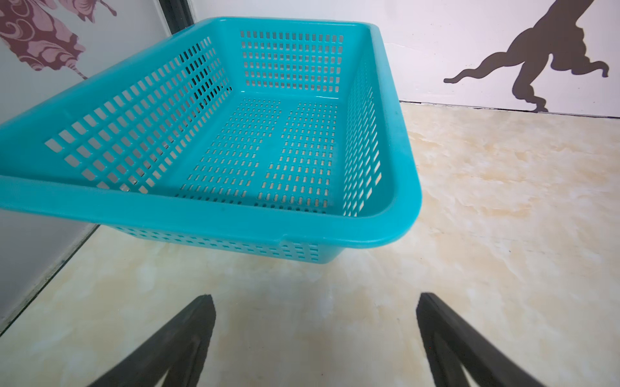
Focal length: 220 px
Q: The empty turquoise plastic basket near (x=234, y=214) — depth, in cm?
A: 10
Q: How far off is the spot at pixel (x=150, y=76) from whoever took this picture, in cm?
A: 23
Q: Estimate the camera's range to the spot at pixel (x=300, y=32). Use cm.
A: 32
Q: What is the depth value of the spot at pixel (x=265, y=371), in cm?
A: 14
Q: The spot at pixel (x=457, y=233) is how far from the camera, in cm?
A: 21
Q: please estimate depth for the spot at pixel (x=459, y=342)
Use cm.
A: 7
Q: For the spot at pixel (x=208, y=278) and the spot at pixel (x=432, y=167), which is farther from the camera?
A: spot at pixel (x=432, y=167)
